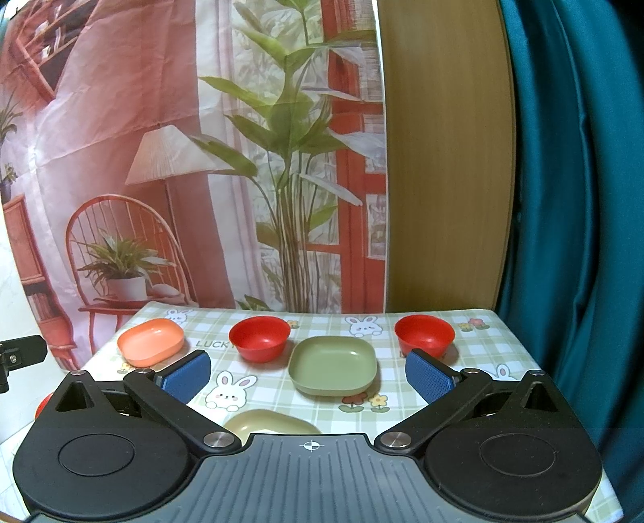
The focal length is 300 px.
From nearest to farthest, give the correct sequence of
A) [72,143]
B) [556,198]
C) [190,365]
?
[190,365] → [556,198] → [72,143]

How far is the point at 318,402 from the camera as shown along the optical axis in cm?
44.1

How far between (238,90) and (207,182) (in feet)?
0.689

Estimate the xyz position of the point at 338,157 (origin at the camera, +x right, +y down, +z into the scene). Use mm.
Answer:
(61, -250, 574)

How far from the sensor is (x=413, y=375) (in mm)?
119

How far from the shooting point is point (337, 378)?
0.485 meters

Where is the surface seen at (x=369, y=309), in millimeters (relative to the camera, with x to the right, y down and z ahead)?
(147, 67, 722)

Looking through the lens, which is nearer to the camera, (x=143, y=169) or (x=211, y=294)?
(x=143, y=169)

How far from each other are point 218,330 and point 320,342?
0.790ft

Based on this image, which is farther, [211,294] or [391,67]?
[211,294]

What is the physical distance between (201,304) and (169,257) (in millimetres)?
159

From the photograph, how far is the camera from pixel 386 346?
56.4 centimetres

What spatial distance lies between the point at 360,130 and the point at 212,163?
31.5 centimetres

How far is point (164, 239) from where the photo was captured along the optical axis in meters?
0.687

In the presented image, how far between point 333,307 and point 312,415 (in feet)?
1.160

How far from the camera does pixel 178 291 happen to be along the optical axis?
0.777 meters

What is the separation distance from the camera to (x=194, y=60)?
0.477 meters

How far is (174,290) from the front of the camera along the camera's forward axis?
2.541 ft

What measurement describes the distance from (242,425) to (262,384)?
0.111 metres

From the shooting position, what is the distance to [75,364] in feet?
2.820

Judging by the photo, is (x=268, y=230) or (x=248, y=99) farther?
(x=268, y=230)

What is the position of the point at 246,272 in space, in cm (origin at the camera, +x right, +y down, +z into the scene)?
(-15.0, -2.1, 72.8)

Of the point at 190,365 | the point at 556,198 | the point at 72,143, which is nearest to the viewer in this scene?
the point at 190,365
